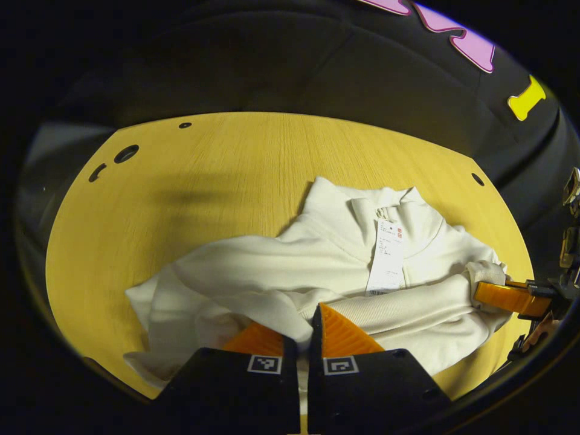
quick q: the spot at pixel (367, 125) under 10 centimeters from the cam?
(A) No
(B) Yes
Answer: (A)
At what distance from the camera does the spot at pixel (278, 204) appear?
(A) 22.7 centimeters
(B) 10.6 centimeters
(C) 4.9 centimeters
Answer: (A)
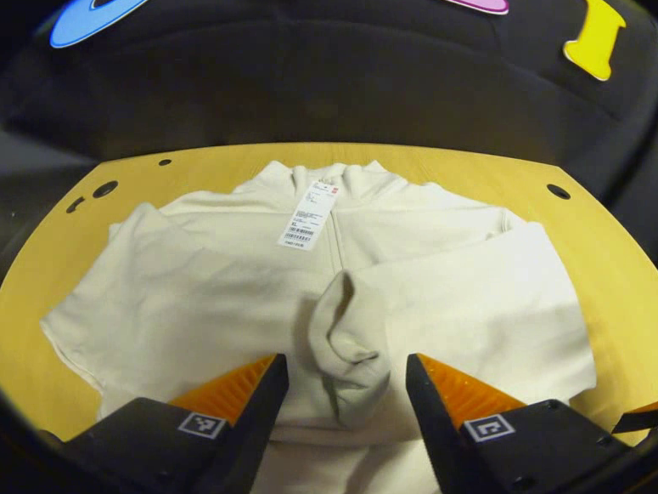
quick q: the spot at pixel (514, 247) under 11 centimeters from the cam?
(A) Yes
(B) No
Answer: (B)
At what distance from the camera does the spot at pixel (249, 238) appear?
(A) 56.8 centimeters
(B) 122.7 centimeters
(C) 26.3 centimeters
Answer: (C)
